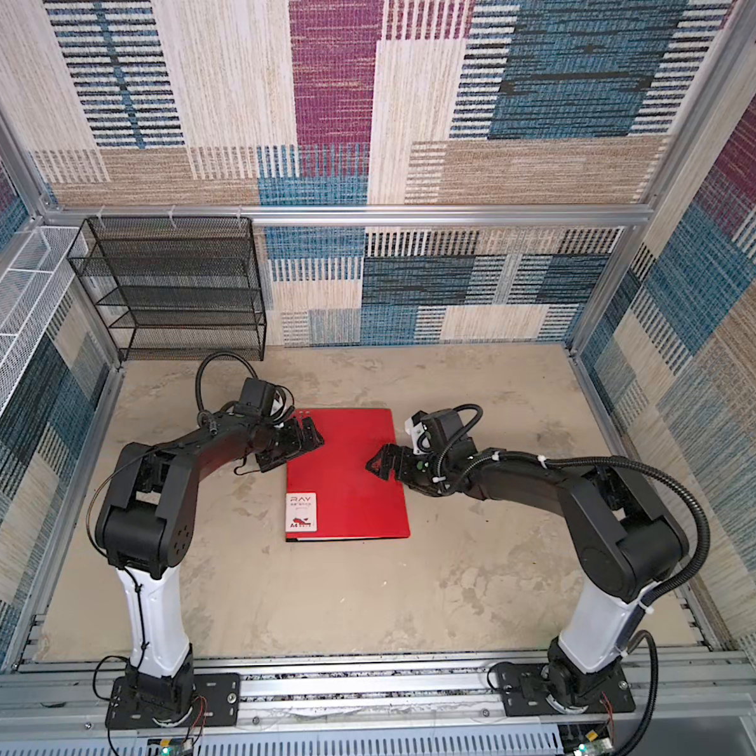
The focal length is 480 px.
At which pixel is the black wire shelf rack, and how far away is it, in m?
(164, 288), 1.123 m
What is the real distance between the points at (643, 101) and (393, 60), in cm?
44.4
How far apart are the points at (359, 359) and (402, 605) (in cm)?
59.7
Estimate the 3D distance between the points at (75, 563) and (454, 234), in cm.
100.4
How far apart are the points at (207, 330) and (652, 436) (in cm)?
103.1
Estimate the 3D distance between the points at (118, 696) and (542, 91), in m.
1.199
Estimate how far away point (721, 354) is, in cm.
81.0
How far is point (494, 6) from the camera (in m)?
0.715
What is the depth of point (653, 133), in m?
0.872
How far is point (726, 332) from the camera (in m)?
0.799
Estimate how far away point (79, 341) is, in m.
1.121
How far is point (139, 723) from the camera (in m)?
0.728
